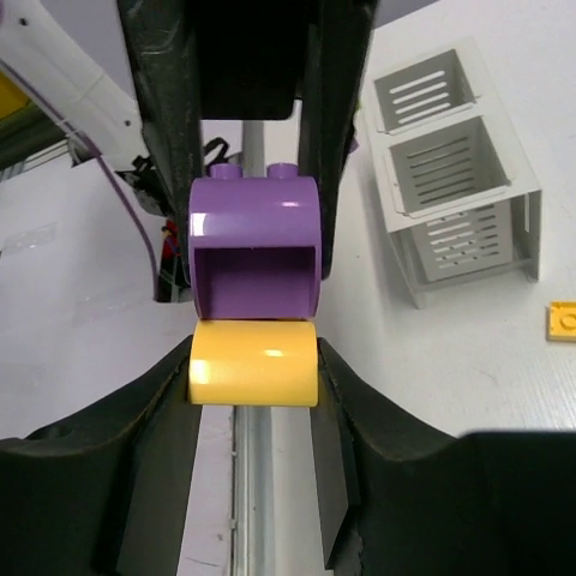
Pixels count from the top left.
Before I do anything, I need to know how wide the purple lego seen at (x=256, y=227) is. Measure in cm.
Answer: Roughly 3.2 centimetres
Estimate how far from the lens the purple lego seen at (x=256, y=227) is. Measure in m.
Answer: Roughly 0.113 metres
